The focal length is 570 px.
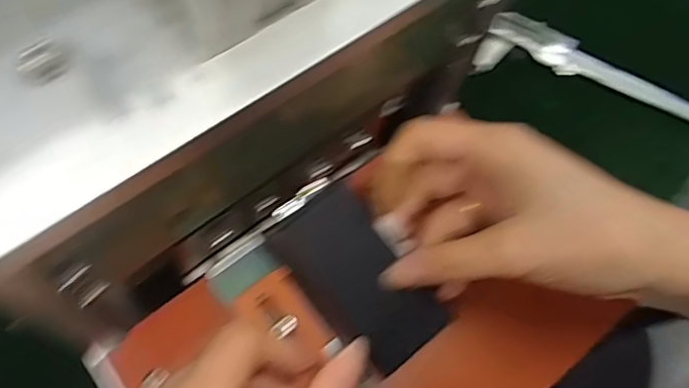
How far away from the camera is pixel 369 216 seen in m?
0.272

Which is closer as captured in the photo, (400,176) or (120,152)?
(120,152)

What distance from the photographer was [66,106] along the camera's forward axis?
0.155 m

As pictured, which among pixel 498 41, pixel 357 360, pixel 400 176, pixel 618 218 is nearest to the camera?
pixel 357 360

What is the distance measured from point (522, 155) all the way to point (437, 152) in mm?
35

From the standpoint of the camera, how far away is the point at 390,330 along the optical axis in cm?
26.9

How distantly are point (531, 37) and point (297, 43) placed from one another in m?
0.364

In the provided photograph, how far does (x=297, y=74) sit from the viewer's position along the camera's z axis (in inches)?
6.82

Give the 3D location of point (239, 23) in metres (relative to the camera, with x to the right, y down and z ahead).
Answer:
(-0.031, -0.050, 0.164)

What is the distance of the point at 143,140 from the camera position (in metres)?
0.156

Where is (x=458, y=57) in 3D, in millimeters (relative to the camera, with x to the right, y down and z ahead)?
(56, -68, 288)

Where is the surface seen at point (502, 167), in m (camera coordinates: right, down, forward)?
(0.067, -0.012, 0.252)

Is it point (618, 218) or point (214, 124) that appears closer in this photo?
point (214, 124)

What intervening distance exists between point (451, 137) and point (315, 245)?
0.262 feet

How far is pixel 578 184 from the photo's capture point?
9.68 inches

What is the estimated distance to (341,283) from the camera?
0.896ft

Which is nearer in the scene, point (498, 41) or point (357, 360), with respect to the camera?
point (357, 360)

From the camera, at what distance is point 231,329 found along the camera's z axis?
214 millimetres

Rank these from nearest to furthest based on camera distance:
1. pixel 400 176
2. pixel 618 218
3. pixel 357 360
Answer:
pixel 357 360 → pixel 618 218 → pixel 400 176

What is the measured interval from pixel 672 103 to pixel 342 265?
36.6 cm

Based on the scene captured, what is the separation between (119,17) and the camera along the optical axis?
0.166 meters

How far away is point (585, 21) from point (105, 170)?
1.789 ft
